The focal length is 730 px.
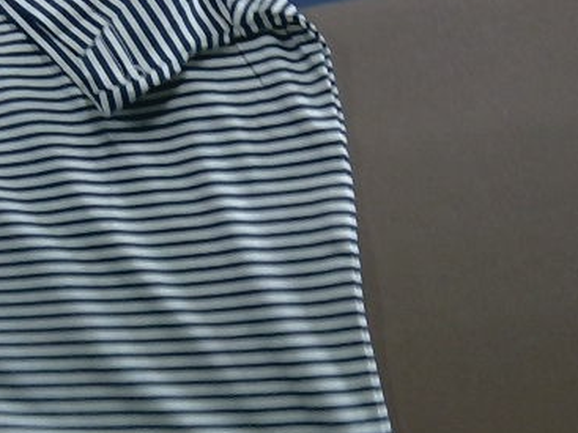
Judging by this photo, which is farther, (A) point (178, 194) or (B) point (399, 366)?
(A) point (178, 194)

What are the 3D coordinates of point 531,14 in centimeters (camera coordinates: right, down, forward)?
(10.6, -8.8, 33.2)

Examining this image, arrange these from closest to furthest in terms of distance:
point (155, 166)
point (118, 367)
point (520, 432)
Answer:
point (520, 432) < point (118, 367) < point (155, 166)

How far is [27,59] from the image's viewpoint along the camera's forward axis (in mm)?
354

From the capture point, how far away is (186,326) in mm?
316

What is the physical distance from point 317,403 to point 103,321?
3.98 inches

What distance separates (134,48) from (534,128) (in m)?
0.18

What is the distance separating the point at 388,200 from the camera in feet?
1.05

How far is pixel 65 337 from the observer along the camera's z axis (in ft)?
1.05

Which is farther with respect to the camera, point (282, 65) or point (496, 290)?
point (282, 65)

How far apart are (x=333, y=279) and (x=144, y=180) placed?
0.10 m

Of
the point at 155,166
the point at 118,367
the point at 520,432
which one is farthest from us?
the point at 155,166

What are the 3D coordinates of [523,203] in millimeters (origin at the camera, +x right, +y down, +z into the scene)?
(98, -5, 314)

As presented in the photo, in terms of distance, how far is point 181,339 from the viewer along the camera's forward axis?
12.38 inches

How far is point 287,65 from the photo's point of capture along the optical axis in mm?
339

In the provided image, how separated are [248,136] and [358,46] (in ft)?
0.21

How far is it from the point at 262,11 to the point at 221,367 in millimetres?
164

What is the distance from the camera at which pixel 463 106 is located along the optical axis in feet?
1.07

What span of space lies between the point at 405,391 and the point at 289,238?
8.1 cm

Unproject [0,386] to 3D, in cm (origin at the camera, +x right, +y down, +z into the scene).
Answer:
(-13.0, 7.6, 31.7)

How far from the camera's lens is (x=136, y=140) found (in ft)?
1.11

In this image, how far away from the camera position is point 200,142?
335 millimetres
